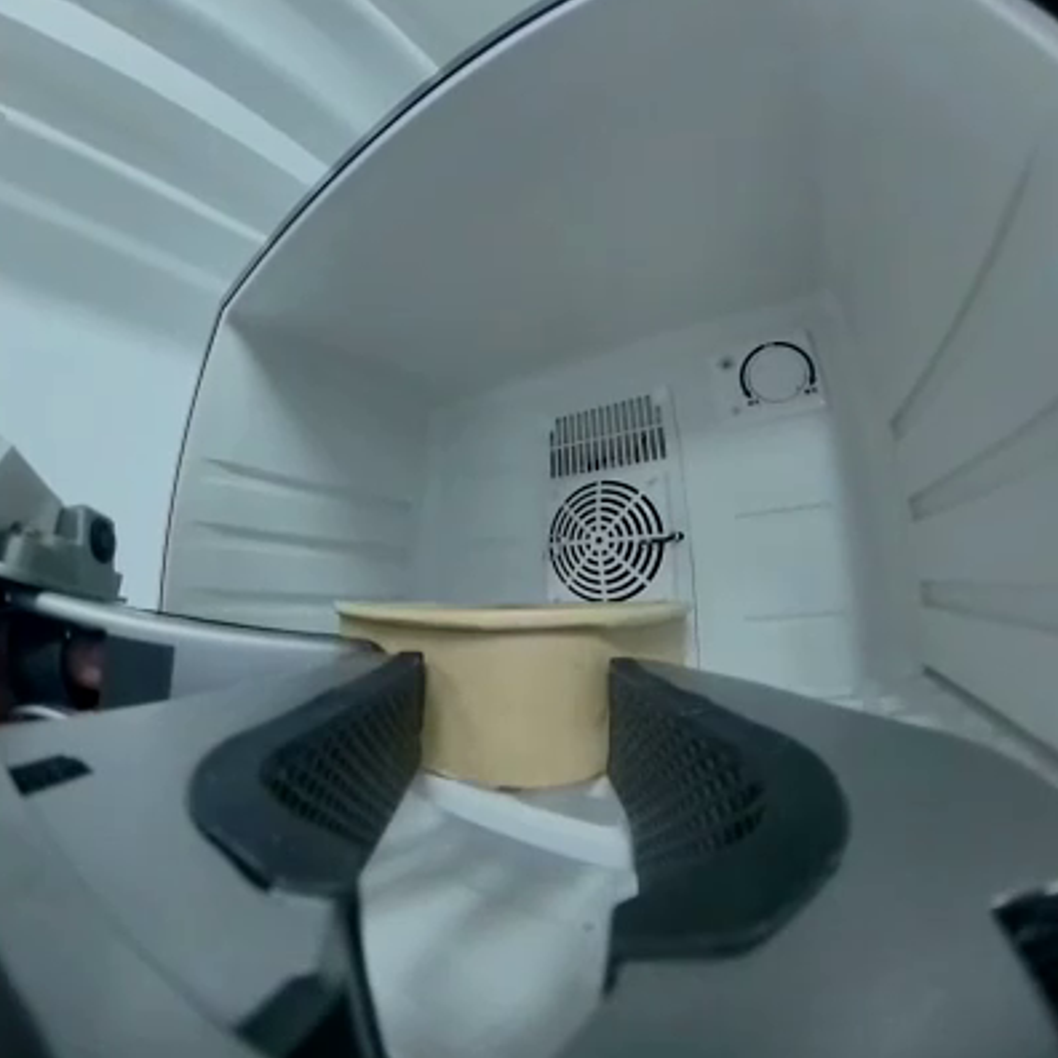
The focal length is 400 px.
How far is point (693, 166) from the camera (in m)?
0.145
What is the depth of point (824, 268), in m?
0.183
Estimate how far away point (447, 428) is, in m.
0.375
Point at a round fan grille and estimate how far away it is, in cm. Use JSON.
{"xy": [607, 530], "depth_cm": 26.5}
